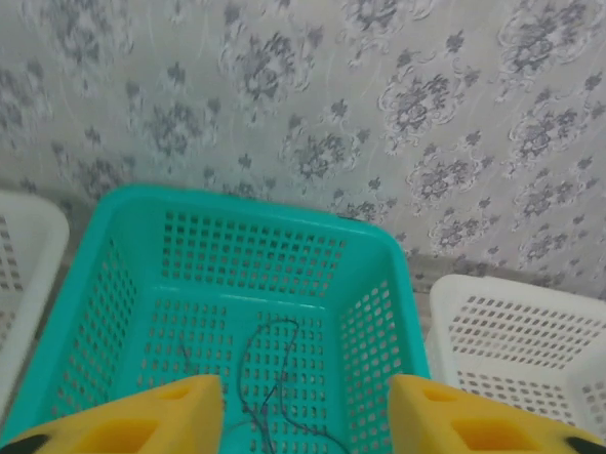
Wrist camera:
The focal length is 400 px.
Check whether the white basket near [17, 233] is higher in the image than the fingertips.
yes
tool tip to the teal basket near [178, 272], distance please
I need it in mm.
321
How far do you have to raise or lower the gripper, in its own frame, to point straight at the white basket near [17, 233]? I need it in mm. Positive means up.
-50
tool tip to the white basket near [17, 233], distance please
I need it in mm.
305
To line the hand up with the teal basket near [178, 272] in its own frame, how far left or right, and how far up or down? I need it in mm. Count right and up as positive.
-122, -119
